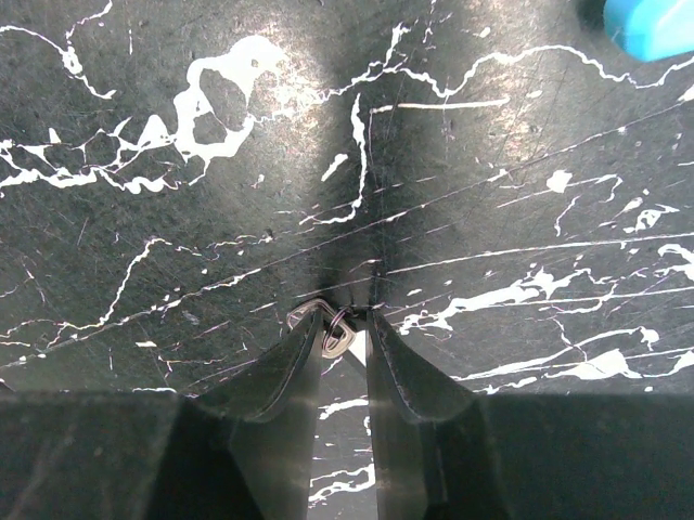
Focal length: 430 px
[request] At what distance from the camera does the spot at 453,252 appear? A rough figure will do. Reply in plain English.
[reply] The spot at 453,252 lies at roughly 14 centimetres from the camera.
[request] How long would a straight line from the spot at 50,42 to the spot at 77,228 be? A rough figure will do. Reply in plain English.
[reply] The straight-line distance between the spot at 50,42 and the spot at 77,228 is 6 centimetres.
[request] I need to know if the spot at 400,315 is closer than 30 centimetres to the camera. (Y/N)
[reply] Y
